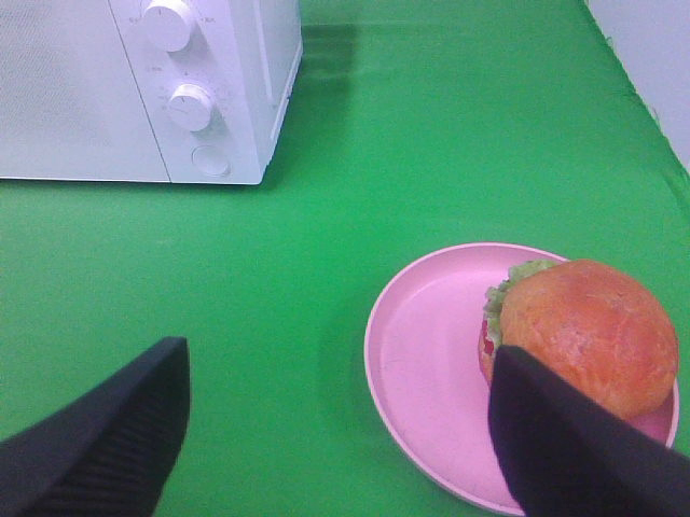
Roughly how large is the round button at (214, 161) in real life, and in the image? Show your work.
Actual span ≈ 3.5 cm
Edges: (192, 161), (228, 161)
Span in pixels = 228 - 192 = 36 px
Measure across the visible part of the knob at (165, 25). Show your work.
Actual span ≈ 3.8 cm
Edges: (143, 25), (194, 25)
Span in pixels = 194 - 143 = 51 px
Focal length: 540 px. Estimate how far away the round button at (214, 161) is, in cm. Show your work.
Distance from the camera = focal length · actual span / span in pixels = 540 · 3.5 / 36 = 52.5 cm
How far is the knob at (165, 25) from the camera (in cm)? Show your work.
Distance from the camera = focal length · actual span / span in pixels = 540 · 3.8 / 51 = 40.2 cm
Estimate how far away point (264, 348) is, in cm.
41.8
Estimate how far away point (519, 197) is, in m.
0.526
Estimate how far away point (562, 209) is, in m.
0.511
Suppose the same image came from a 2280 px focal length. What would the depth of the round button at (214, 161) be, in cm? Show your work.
Distance from the camera = focal length · actual span / span in pixels = 2280 · 3.5 / 36 = 221.7 cm
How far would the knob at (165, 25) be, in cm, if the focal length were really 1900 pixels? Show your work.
Distance from the camera = focal length · actual span / span in pixels = 1900 · 3.8 / 51 = 141.6 cm
